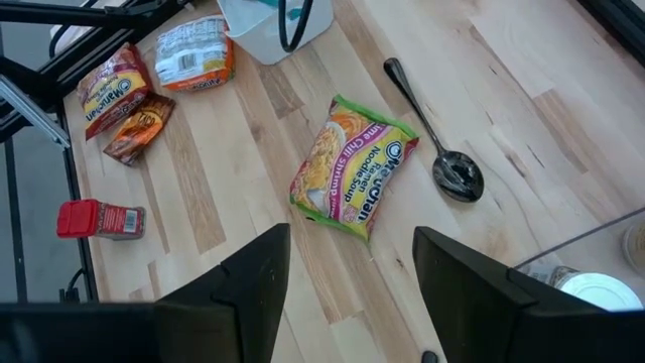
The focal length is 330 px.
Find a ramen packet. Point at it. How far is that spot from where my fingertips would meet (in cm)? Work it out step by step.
Where the fingertips would meet: pixel (355, 239), depth ≈ 10.9 cm
Ramen packet: pixel (354, 168), depth ≈ 35.2 cm
Forward = object depth − fingertip depth = 35.2 − 10.9 = 24.3 cm
Right of the fingertips ≈ 2.2 cm
Down from the fingertips ≈ -3.4 cm
Distance = √(forward² + right² + down²) = √(24.3² + 2.2² + (-3.4)²) = 24.6 cm
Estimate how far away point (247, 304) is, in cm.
6.4
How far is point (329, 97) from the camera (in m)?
0.427
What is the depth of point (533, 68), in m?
0.353
